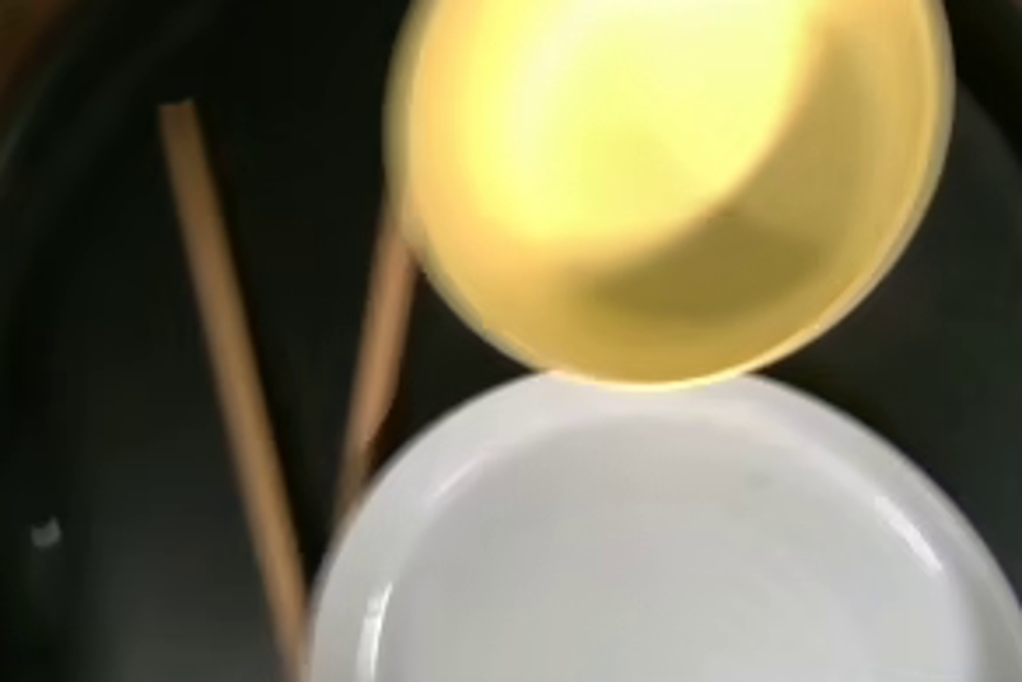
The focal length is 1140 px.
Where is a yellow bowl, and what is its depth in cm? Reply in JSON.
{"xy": [673, 78], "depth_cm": 28.5}
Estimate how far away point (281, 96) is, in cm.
33.3
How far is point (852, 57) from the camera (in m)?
0.266
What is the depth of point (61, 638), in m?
0.371
